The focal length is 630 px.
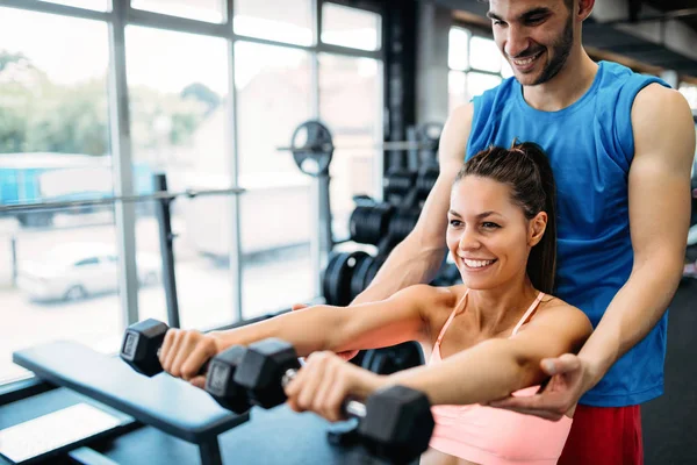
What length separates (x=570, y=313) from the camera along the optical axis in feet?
3.45

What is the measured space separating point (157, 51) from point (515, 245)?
3804 millimetres

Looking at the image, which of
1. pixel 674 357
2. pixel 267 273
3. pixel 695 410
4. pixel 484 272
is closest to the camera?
pixel 484 272

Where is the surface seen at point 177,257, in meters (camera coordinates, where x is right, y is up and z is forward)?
(-1.40, -0.20, 5.15)

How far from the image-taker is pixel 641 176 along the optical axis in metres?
1.01

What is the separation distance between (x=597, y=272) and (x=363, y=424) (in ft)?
2.17

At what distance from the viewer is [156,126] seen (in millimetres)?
4359

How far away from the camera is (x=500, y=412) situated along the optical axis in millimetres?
1036

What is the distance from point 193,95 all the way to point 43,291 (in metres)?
1.72

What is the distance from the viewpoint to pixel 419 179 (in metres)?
4.66

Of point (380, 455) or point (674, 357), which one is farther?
point (674, 357)

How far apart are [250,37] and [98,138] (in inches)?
59.3

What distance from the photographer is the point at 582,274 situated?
112 centimetres

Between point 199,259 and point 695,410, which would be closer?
point 695,410

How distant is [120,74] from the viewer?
3.96 m

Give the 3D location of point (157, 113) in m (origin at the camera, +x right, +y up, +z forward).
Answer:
(-1.32, 0.82, 4.36)

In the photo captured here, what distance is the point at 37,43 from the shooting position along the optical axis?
12.0 ft

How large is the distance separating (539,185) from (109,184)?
11.7ft

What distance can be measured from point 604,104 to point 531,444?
57 centimetres

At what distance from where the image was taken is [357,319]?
108 cm

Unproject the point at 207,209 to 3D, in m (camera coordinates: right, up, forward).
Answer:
(-1.13, 0.18, 5.05)

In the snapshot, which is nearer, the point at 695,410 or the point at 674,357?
the point at 695,410

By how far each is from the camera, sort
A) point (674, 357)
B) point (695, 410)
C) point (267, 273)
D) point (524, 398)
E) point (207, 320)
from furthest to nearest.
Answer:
1. point (267, 273)
2. point (207, 320)
3. point (674, 357)
4. point (695, 410)
5. point (524, 398)
